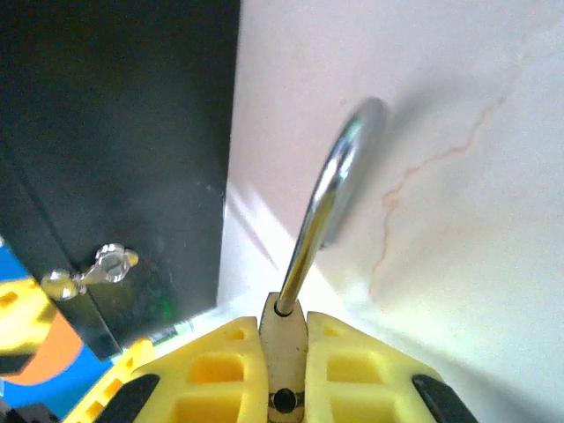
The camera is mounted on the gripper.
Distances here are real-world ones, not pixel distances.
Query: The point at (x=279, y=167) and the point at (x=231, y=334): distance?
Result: About 52 millimetres
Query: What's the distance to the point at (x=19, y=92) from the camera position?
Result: About 87 millimetres
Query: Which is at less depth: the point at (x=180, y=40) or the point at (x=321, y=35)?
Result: The point at (x=321, y=35)
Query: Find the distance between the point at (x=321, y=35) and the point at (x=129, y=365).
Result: About 191 millimetres
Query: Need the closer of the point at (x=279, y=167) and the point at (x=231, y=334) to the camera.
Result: The point at (x=231, y=334)
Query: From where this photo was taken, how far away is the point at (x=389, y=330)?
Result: About 86 millimetres
